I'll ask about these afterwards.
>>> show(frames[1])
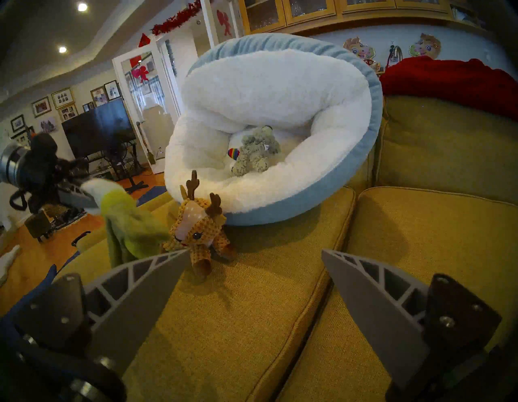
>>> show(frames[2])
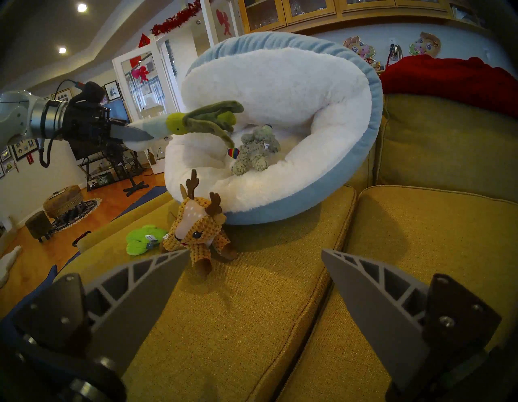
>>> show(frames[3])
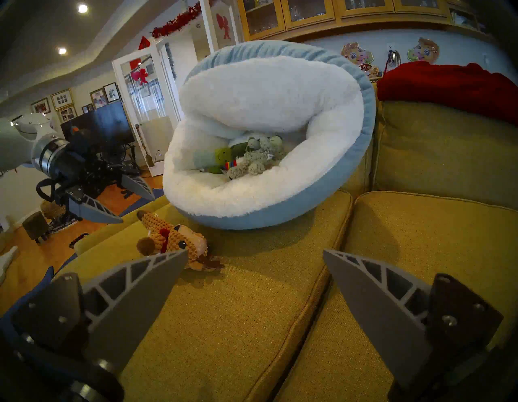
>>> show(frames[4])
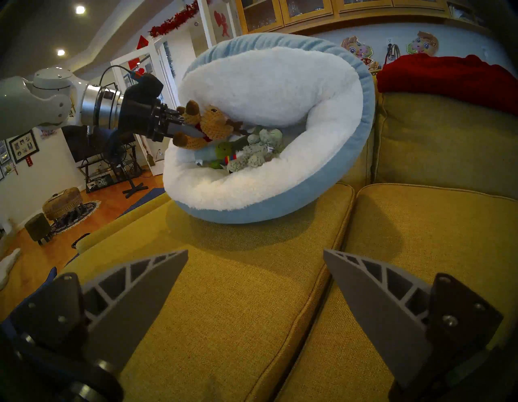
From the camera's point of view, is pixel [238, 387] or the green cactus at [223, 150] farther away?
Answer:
the green cactus at [223, 150]
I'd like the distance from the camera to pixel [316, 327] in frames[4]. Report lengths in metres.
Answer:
0.239 m
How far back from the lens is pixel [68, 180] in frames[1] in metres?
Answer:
0.283 m
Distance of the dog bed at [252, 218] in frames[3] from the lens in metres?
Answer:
0.326 m
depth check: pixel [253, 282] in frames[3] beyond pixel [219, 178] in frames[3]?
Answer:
no
